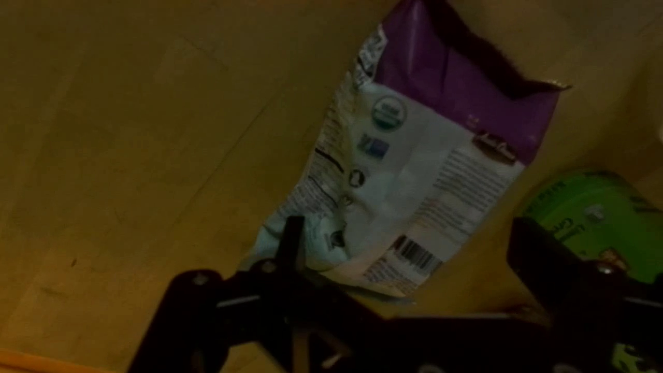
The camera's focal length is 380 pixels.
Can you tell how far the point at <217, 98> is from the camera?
17.0 centimeters
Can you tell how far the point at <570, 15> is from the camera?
16.0 centimeters
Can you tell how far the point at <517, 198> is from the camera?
22.3 centimeters
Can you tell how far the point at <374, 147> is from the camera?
14.0 centimeters
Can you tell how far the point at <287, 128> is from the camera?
18.3 centimeters
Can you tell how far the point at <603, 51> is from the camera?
17.1 centimeters
